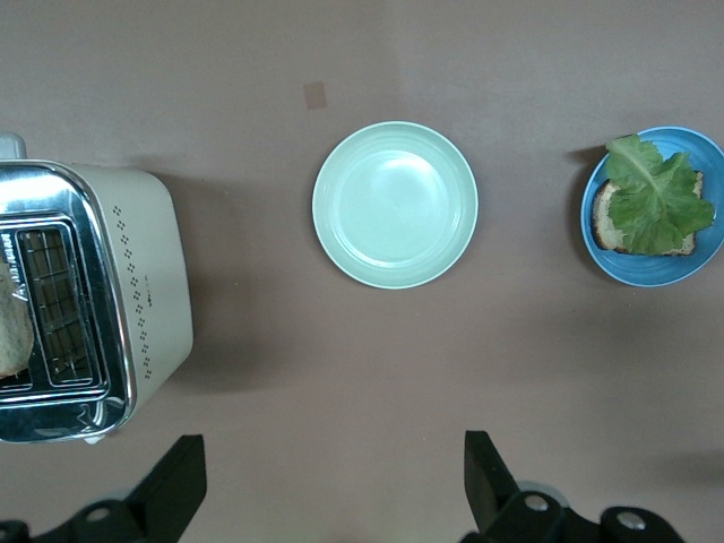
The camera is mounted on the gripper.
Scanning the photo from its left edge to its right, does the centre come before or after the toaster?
after

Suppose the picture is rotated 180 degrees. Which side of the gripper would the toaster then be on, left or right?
right

